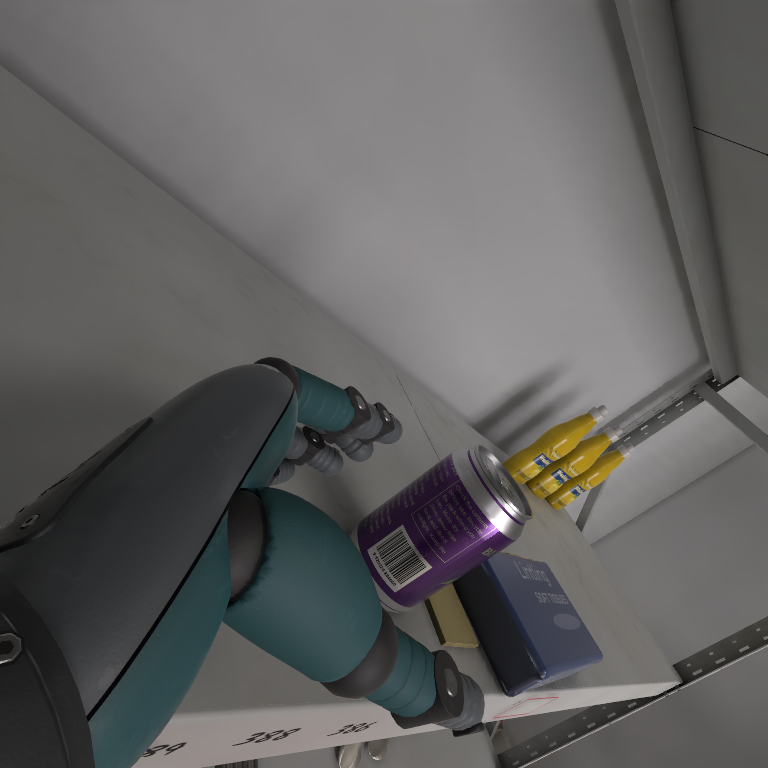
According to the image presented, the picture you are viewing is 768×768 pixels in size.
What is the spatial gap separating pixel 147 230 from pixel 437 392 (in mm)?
630

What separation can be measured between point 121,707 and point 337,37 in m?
0.589

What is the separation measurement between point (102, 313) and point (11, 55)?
33.5cm

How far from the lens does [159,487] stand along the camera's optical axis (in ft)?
0.274

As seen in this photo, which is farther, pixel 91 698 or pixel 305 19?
pixel 305 19

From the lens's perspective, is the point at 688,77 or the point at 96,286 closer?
the point at 96,286

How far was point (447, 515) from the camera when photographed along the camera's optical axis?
0.274 metres

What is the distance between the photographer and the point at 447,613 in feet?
1.184

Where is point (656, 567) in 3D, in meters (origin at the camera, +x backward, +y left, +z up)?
(-1.695, -0.988, -0.665)

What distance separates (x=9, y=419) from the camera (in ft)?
0.629

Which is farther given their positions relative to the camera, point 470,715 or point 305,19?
point 305,19

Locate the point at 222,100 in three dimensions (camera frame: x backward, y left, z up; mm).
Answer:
(-495, 171, 300)

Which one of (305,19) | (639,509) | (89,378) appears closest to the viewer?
(89,378)

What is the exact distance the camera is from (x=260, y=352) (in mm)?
416

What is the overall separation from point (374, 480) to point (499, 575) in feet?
0.440

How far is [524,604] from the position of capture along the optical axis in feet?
1.315

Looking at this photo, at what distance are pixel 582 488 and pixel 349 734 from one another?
3.011ft

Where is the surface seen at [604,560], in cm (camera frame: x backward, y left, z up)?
(-180.5, -85.1, -68.1)

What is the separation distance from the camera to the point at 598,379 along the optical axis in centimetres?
108.1

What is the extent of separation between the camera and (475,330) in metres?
0.846

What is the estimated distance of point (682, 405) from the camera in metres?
1.169

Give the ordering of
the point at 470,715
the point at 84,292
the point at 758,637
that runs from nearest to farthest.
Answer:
the point at 470,715 < the point at 84,292 < the point at 758,637

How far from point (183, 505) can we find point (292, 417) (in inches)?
1.80
